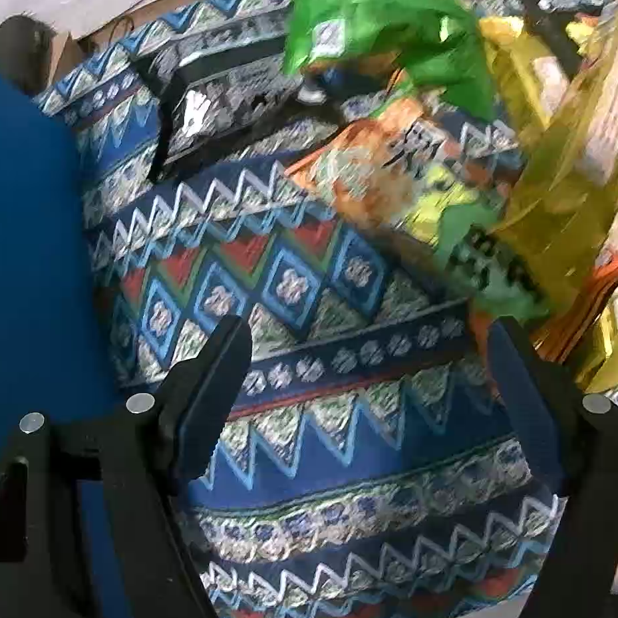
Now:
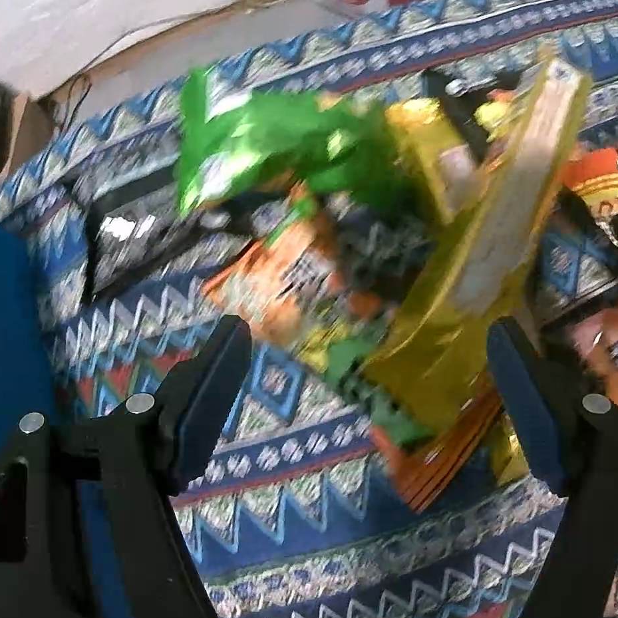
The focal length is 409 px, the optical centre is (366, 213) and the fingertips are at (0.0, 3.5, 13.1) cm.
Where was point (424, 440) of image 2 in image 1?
[535, 323]
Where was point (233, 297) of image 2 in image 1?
[326, 174]
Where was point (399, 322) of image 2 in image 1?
[518, 191]
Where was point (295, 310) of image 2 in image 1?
[403, 179]
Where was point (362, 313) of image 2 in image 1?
[478, 181]
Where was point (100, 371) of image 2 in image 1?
[155, 260]
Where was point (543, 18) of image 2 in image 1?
out of view
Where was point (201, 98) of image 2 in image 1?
out of view
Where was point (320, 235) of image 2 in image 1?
[426, 114]
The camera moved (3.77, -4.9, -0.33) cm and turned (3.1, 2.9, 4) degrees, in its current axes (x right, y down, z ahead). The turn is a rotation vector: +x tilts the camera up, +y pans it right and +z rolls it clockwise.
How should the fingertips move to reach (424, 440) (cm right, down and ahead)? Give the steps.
In image 1: (535, 323)
Lens distortion: too large to triangulate
Estimated depth: about 15.4 cm
Right of the camera: about 2.5 cm
Down from the camera: about 9.7 cm
Offset = (right, down, depth) - fingertips = (2.5, 9.7, 15.4) - (0.0, 3.5, 13.1) = (2.5, 6.2, 2.3) cm
Would the fingertips close on that exact spot? no
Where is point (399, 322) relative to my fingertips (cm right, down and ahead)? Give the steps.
In image 1: (518, 191)
Lens distortion: small
With the camera's turn undone = (518, 191) rotated by (-3.1, -2.9, -4) degrees = (493, 204)
Parallax in y = 204 - 322 = -118 px
Pixels from centre = 204 - 213 = -9 px
Depth = (focal length * move down - pixels from centre * move ahead) / parallax = (409 * (-4.9) - (-9) * (-0.33)) / (-118) = (-2004.1 - 2.97) / (-118) = -2007.07 / (-118) = 17.0 cm
Right of the camera = (x - centre x) * depth / focal length = (399 - 366) * 17.0 / 409 = 1.4 cm
Down from the camera = (y - centre y) * depth / focal length = (322 - 213) * 17.0 / 409 = 4.5 cm
Offset = (right, down, depth) - fingertips = (1.4, 4.5, 17.0) - (0.0, 3.5, 13.1) = (1.4, 1.0, 3.9) cm
Would the fingertips close on that exact spot? no
